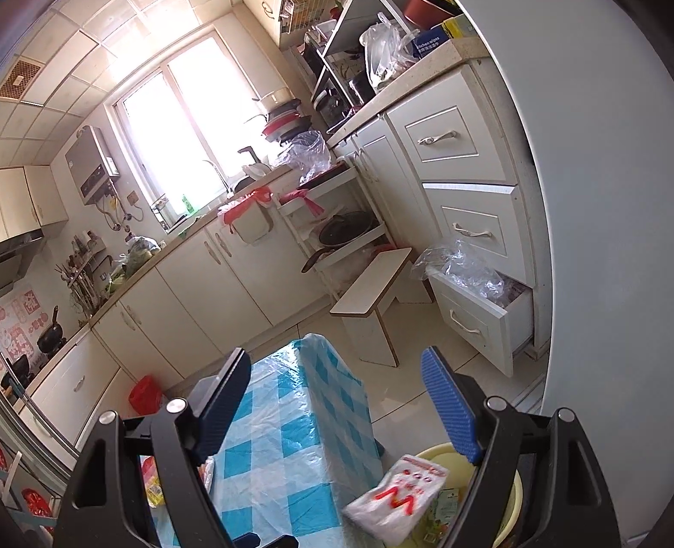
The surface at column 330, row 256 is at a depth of 111 cm.
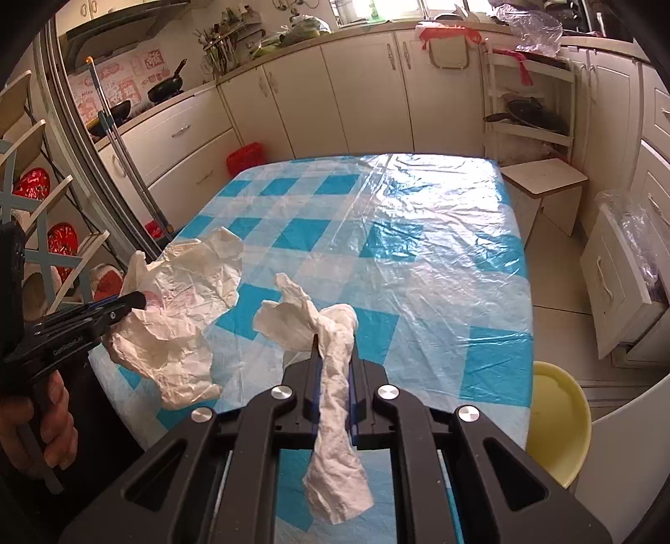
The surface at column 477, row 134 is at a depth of 94 cm.
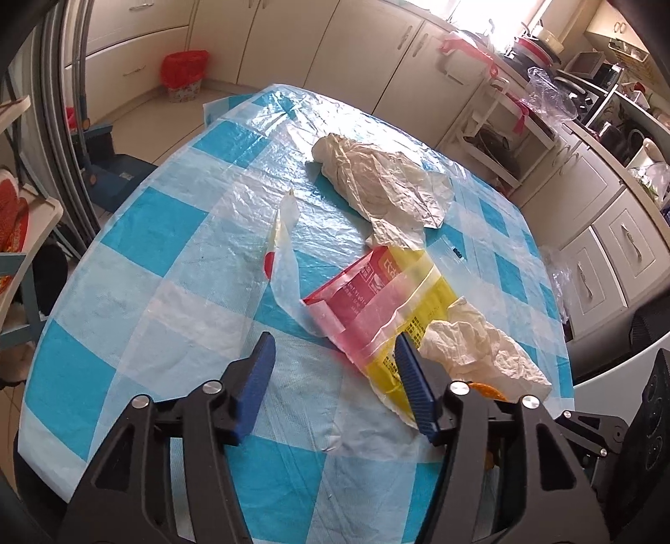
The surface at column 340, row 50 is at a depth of 85 cm.
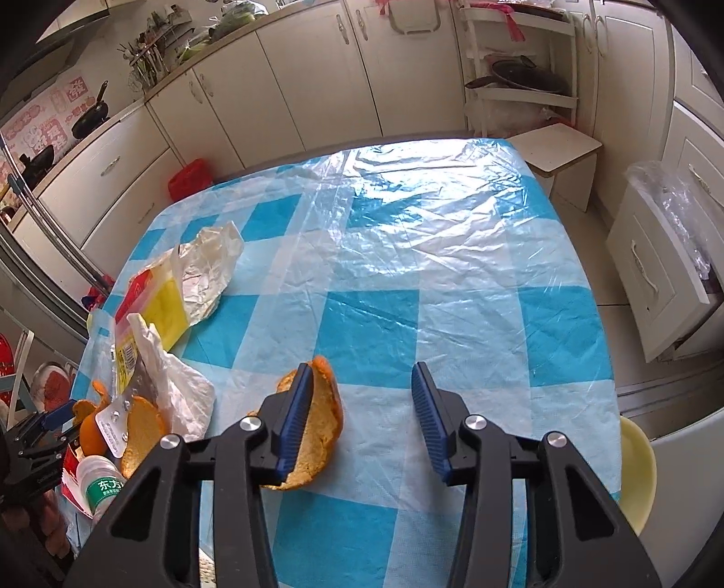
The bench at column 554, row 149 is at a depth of 48 cm.
